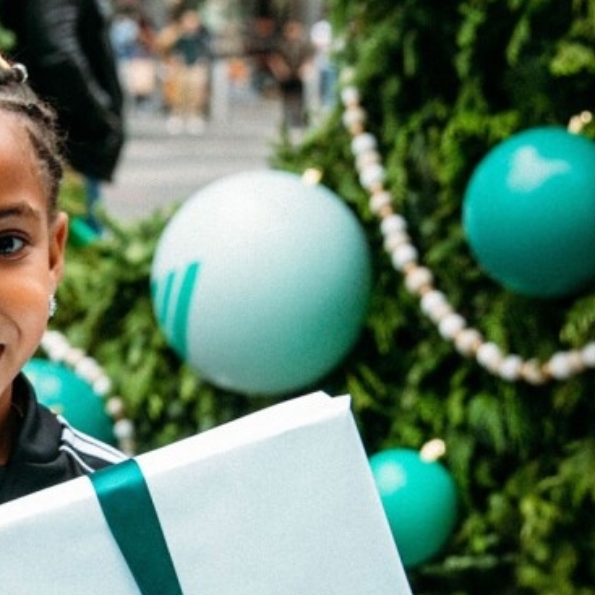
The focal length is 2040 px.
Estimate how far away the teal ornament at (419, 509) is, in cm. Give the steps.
Endpoints: (387, 449), (427, 562)
Actual size ≈ 19.4 cm
Apparent size = √((427 - 387)² + (562 - 449)²) = 120 px
Distance = focal length × actual size / apparent size = 2040 × 19.4 / 120 = 329.8 cm
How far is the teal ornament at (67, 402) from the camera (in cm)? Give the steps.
Endpoints: (24, 368), (117, 440)
Actual size ≈ 21.7 cm
Apparent size = √((117 - 24)² + (440 - 368)²) = 118 px
Distance = focal length × actual size / apparent size = 2040 × 21.7 / 118 = 375.2 cm
